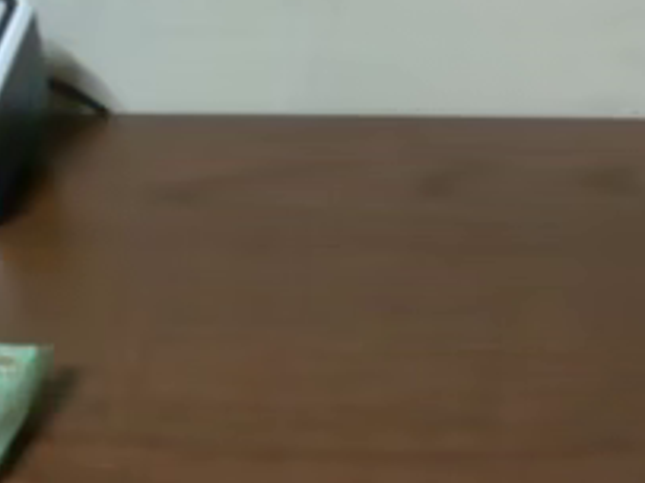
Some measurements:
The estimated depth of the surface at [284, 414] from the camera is 366 mm.
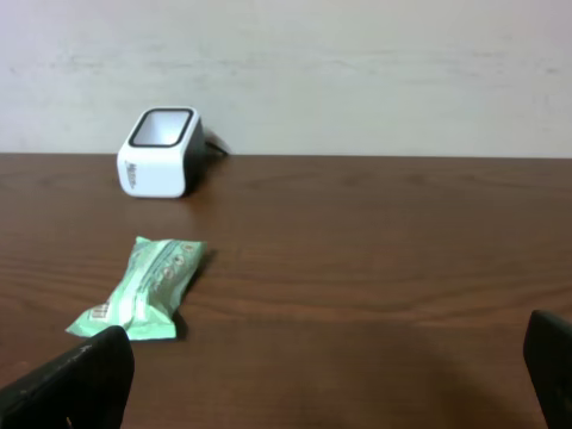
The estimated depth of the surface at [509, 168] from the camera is 521 mm.
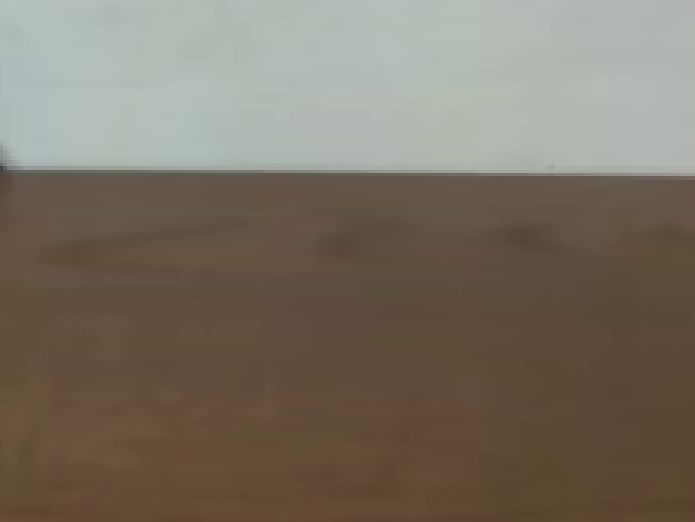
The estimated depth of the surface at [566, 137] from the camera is 592 mm.
